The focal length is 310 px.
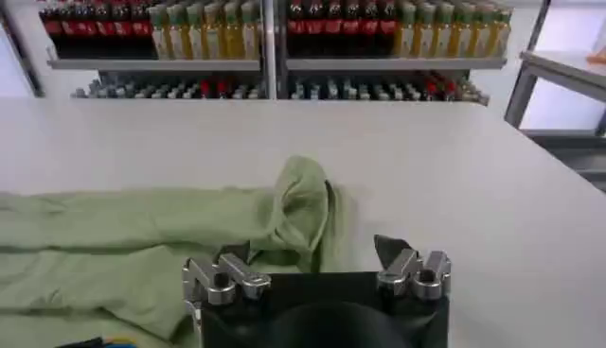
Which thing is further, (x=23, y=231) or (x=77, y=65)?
(x=77, y=65)

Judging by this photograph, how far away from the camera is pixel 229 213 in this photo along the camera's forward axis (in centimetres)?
30.4

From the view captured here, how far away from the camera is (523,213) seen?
33.5 cm

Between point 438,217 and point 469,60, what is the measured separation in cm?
116.6

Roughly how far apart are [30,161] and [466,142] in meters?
0.632

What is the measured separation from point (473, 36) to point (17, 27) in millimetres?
2422

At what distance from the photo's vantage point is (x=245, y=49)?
1265 millimetres

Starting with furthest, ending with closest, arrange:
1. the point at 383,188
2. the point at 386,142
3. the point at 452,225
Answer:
the point at 386,142
the point at 383,188
the point at 452,225

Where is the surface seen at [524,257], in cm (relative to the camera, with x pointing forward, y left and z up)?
(28.1, -19.7, -7.0)

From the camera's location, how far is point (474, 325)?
0.737 ft

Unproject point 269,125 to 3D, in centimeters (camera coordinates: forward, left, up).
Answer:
(53.5, 6.4, 9.3)

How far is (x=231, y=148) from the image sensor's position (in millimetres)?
462

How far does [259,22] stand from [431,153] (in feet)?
3.188

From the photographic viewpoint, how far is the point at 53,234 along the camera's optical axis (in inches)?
11.60

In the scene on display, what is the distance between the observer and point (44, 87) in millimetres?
1973

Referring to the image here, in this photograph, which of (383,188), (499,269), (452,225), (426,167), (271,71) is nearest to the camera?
(499,269)

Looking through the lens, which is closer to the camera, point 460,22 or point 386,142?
point 386,142

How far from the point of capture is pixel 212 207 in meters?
0.321

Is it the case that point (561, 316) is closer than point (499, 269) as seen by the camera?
Yes

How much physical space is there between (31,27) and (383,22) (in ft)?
6.571

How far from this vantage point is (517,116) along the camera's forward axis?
3.892 ft

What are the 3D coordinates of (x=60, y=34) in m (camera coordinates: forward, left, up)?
(1.246, 0.991, 0.584)

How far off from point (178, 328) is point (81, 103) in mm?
615
